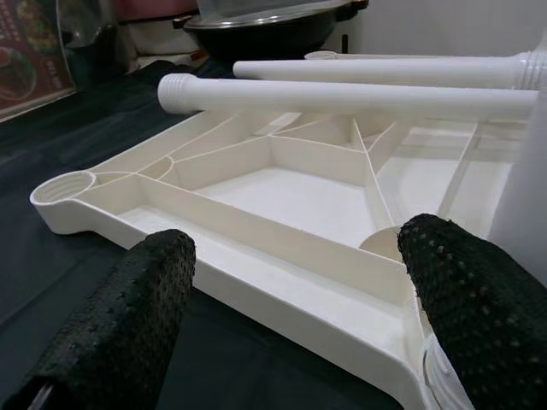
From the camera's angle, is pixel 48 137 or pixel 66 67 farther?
pixel 66 67

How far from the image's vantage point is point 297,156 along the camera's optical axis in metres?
0.329

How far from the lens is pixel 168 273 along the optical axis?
7.8 cm

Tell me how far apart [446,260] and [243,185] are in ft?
0.835

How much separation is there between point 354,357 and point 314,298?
5.1 centimetres

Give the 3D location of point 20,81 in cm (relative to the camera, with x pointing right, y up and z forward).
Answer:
(-47.4, 23.6, 64.2)

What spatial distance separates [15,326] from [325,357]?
0.637 feet

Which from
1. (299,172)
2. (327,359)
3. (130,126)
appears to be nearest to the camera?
(327,359)

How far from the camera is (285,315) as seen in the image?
0.173 metres

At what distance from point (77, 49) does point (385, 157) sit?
27.21 inches

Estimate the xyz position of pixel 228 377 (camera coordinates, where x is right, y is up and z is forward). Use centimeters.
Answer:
(-2.3, -8.7, 17.6)

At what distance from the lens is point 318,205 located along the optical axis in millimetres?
286

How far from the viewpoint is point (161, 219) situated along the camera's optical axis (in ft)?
0.933

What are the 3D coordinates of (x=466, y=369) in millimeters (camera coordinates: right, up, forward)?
(39, -33, 70)

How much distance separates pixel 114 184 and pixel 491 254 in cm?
28.6

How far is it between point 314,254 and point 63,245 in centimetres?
20.5

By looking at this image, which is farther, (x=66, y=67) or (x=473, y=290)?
(x=66, y=67)

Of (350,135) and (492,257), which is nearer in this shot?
(492,257)

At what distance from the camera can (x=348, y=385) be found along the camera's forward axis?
0.166 m

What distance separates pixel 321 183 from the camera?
31.3 centimetres

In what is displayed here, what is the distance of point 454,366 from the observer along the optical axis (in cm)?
7.3

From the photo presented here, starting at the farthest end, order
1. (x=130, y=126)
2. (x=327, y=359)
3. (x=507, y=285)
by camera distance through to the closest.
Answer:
1. (x=130, y=126)
2. (x=327, y=359)
3. (x=507, y=285)

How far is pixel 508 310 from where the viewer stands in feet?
0.199
